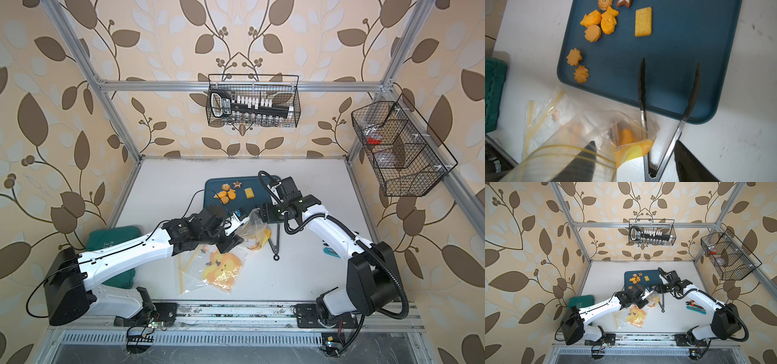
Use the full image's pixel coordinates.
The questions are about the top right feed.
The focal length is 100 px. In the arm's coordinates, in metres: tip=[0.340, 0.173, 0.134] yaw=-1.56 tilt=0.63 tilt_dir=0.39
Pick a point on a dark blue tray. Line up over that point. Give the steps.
Dark blue tray: at (682, 47)
Where the gripper would land: (649, 122)
Offset right in the image: about 0.069 m
Offset up in the image: about 0.139 m
Image right, in the arm's axes = (cos(yaw), sin(yaw)) = (cos(-1.56), sin(-1.56)) = (0.011, -1.000)
Image up, in the arm's axes = (-sin(yaw), cos(yaw)) = (1.000, 0.011)
Move = offset right * image right + offset up * image up = 0.069 * (0.011, -1.000) + 0.139 * (1.000, 0.011) = (0.140, -0.067) m
Target = tip + move = (0.340, 0.173) + (0.140, -0.067) = (0.480, 0.106) m
Distance to move = sqrt(0.140^2 + (-0.067)^2) = 0.155 m
Already lined up (within 0.02 m)? 0.155 >= 0.02, so no
